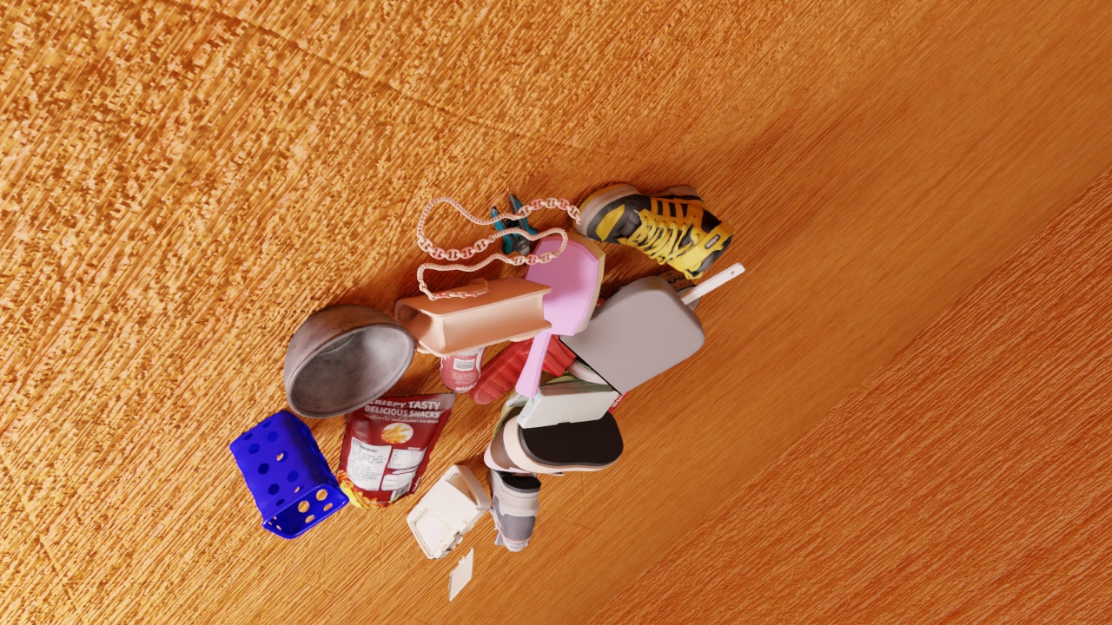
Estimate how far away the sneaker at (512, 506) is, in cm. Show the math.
Edges: (517, 473), (509, 551)
Physical span across the view ≈ 13.0 cm
Span in the image = √((517 − 509)² + (551 − 473)²) = 78 px
Focal length ≈ 800 px
Depth = focal length × physical span ÷ span in the image = 800 × 13.0 ÷ 78 = 133.3 cm
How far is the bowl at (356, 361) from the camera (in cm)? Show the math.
Edges: (284, 360), (411, 360)
Physical span across the view ≈ 13.7 cm
Span in the image = 411 − 284 = 127 px
Depth = focal length × physical span ÷ span in the image = 800 × 13.7 ÷ 127 = 86.3 cm
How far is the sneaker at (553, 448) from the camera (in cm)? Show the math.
Edges: (488, 445), (623, 443)
Physical span across the view ≈ 22.1 cm
Span in the image = √((623 − 488)² + (445 − 443)²) = 135 px
Depth = focal length × physical span ÷ span in the image = 800 × 22.1 ÷ 135 = 131.0 cm
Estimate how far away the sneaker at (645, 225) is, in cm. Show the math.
Edges: (588, 195), (725, 250)
Physical span across the view ≈ 18.9 cm
Span in the image = √((725 − 588)² + (250 − 195)²) = 148 px
Depth = focal length × physical span ÷ span in the image = 800 × 18.9 ÷ 148 = 102.2 cm
